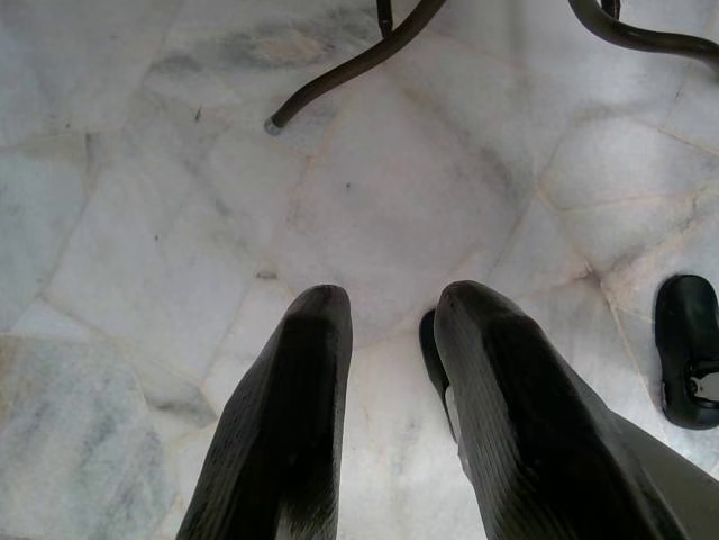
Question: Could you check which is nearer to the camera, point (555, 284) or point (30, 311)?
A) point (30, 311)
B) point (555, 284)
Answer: B

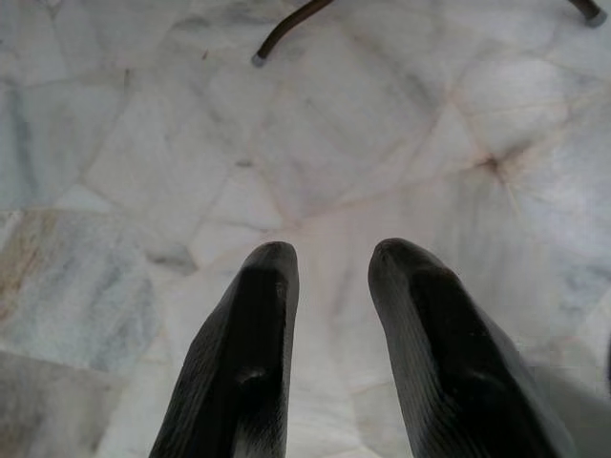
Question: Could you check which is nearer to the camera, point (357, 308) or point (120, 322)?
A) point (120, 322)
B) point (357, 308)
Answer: B

